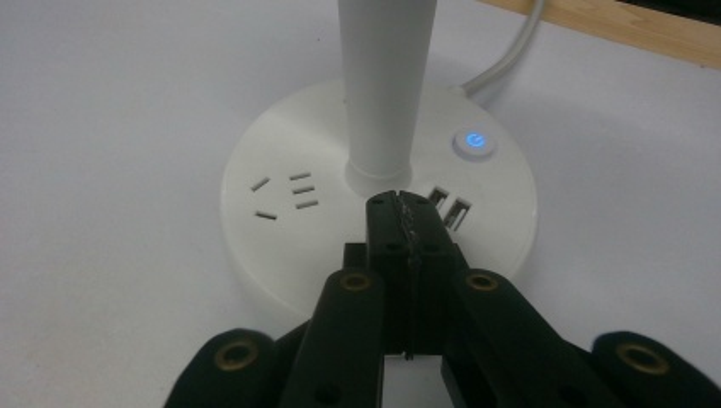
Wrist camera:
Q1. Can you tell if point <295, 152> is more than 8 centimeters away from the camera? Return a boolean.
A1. True

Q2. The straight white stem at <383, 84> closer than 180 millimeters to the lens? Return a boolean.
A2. True

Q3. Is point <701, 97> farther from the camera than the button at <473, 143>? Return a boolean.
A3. True

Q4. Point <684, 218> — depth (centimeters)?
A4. The depth is 16.4 centimeters.

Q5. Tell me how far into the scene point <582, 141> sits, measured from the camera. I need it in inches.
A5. Close to 7.4 inches.

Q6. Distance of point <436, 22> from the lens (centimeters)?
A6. 24.8 centimeters, roughly.

